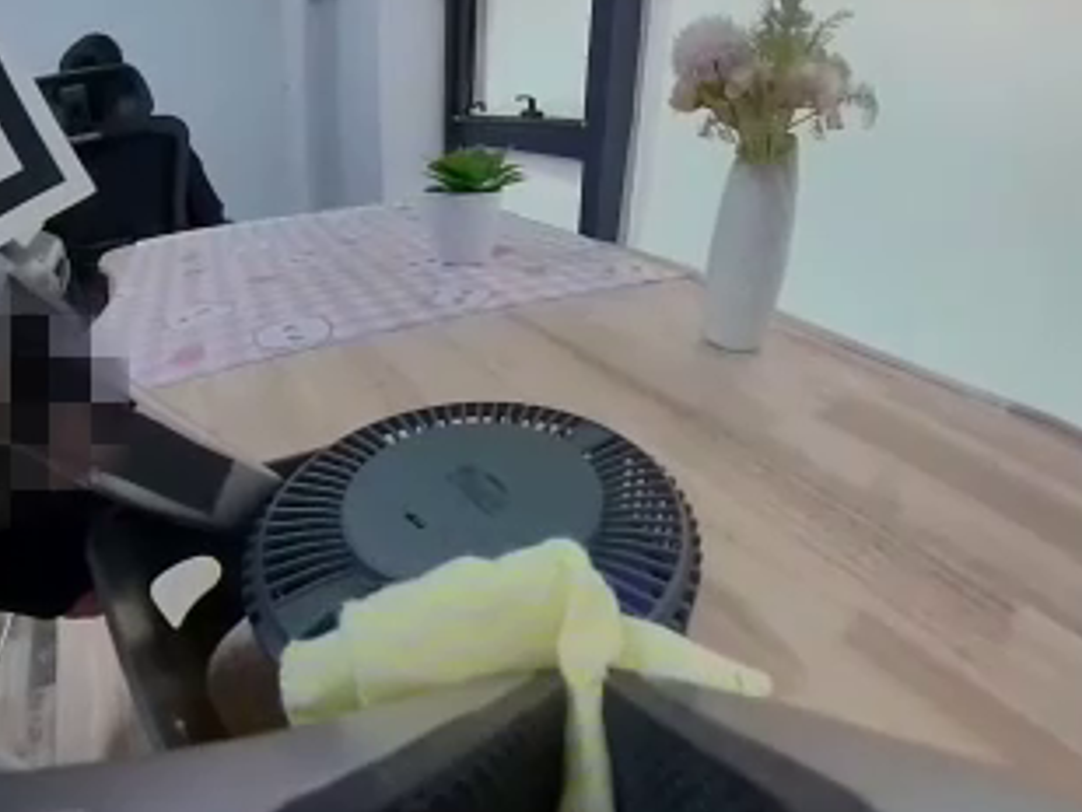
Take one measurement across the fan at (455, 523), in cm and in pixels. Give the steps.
True size ≈ 13.9 cm
Edges: (249, 538), (689, 507)
Size in the image = √((689 - 249)² + (538 - 507)²) = 441 px
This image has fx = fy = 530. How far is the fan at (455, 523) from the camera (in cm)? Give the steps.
Depth = focal length × true size / size in the image = 530 × 13.9 / 441 = 16.7 cm
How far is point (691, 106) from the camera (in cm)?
46.7
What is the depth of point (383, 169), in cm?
187.0
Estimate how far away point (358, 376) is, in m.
0.412
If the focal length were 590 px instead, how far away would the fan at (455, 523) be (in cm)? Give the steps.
Depth = focal length × true size / size in the image = 590 × 13.9 / 441 = 18.6 cm
